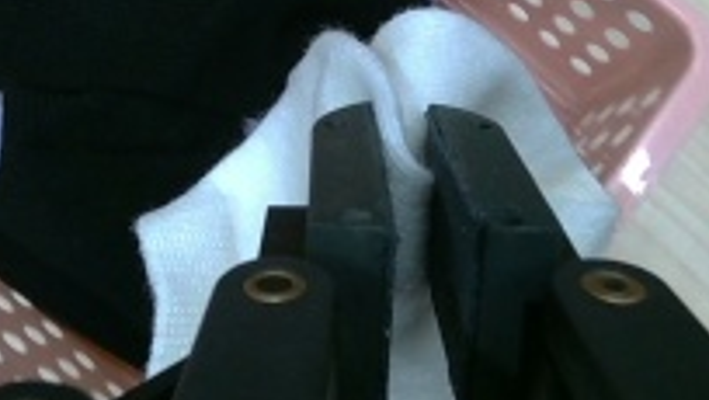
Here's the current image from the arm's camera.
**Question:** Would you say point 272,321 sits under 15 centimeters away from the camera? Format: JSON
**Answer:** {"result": true}

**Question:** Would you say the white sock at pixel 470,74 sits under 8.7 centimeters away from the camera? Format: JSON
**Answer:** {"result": false}

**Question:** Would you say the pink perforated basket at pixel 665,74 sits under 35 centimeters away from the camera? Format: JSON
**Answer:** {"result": true}

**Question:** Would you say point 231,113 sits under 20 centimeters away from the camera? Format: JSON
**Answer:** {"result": false}

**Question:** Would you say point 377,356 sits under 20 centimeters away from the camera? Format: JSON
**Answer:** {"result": true}

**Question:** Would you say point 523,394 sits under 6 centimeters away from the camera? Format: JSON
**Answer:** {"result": false}

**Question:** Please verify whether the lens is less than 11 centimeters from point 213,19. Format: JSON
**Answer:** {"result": false}

